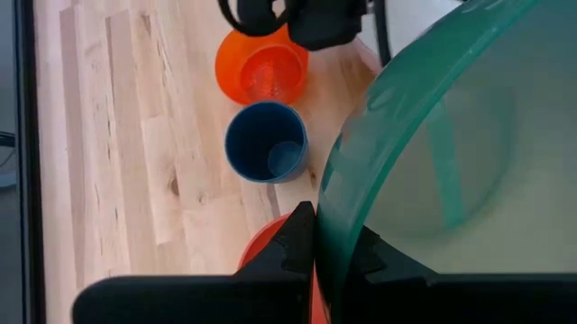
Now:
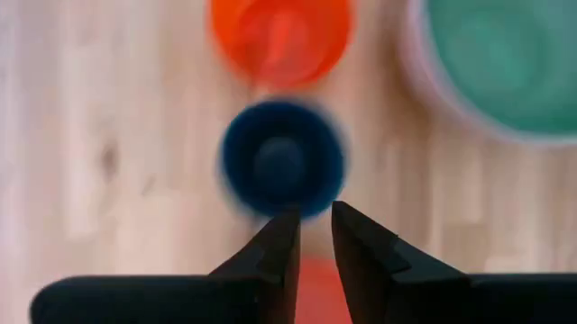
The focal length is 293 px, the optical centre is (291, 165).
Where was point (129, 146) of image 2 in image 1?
[185, 174]
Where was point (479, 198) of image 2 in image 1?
hidden
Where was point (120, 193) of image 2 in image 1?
[183, 207]
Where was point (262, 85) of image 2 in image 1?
hidden
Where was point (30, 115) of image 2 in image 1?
[126, 169]
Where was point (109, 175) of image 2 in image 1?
[175, 197]
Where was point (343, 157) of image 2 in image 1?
[302, 130]
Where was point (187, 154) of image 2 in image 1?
[222, 171]
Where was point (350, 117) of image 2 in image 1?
[330, 116]
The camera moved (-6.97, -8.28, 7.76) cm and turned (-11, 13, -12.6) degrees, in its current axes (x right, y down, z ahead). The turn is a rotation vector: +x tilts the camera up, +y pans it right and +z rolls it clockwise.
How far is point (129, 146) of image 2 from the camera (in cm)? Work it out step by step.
Match in image 1: (185, 174)
Lens distortion: small
Without the rotation = (185, 174) rotated by (11, -13, 12.6) degrees = (106, 80)
Shift in y = 80 - 146 = -66 px
Pixels from centre = 80 - 165 = -85 px
Depth = (focal length × move down - pixels from centre × move ahead) / shift = (293 × (-8.28) - (-85) × 7.76) / (-66) = (-2426.04 - (-659.6)) / (-66) = -1766.44 / (-66) = 26.8 cm
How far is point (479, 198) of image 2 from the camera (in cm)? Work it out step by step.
Match in image 1: hidden, so can't triangulate
Depth by eye ≈ 28.8 cm
